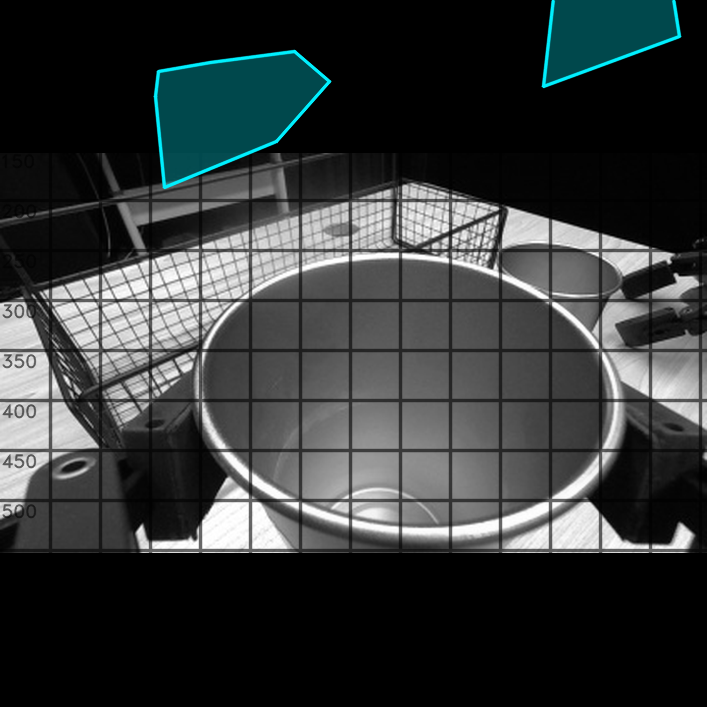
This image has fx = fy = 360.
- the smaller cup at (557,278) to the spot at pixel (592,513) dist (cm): 16.9
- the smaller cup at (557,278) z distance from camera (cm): 28.0
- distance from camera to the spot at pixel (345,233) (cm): 49.4
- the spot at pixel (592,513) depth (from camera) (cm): 20.0
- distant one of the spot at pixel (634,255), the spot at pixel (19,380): spot at pixel (634,255)
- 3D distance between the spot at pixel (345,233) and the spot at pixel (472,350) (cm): 42.7
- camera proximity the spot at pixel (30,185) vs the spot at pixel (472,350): spot at pixel (472,350)
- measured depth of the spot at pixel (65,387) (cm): 17.2
